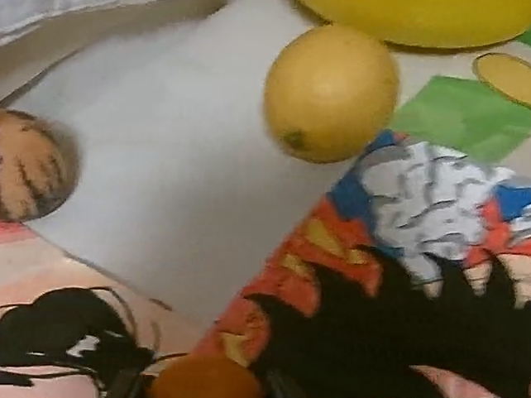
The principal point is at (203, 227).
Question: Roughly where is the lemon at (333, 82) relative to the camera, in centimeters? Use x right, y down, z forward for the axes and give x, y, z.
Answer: (5.0, -6.1, 23.3)

